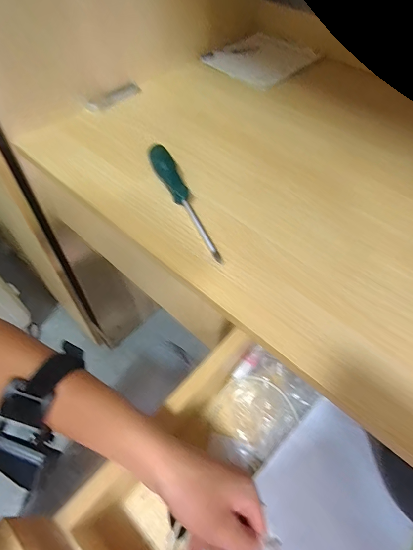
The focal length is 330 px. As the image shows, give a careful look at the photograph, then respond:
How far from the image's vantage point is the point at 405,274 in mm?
360

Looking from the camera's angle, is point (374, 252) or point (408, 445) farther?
point (374, 252)

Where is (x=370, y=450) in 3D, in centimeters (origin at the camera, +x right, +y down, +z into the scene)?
(17.9, 19.0, 36.3)

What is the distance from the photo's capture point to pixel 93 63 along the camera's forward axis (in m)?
0.54

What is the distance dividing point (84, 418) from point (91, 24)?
1.800ft

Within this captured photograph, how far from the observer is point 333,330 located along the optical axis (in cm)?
32.2

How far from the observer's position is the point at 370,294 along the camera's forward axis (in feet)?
1.12

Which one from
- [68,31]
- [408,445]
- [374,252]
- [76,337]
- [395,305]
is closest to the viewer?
[408,445]

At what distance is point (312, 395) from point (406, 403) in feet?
0.38

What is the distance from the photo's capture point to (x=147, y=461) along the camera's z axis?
10.29 inches

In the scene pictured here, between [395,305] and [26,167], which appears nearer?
[395,305]

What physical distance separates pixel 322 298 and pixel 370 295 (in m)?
0.05

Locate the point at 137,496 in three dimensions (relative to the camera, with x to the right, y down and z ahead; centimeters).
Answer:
(-7.4, 23.8, 35.7)

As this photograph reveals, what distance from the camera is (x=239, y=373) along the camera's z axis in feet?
1.39

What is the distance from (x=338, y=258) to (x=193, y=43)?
1.738ft

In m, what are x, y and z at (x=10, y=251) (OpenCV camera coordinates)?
(-0.799, -0.097, 1.357)

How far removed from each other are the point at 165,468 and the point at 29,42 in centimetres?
53.6

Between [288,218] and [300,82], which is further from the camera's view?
[300,82]

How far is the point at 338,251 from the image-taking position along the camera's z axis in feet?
1.23

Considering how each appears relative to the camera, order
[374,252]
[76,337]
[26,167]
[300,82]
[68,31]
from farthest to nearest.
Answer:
[76,337]
[300,82]
[26,167]
[68,31]
[374,252]

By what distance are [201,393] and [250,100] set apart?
477 millimetres

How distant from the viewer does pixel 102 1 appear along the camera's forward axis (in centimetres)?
48.9

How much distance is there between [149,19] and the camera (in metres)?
0.56
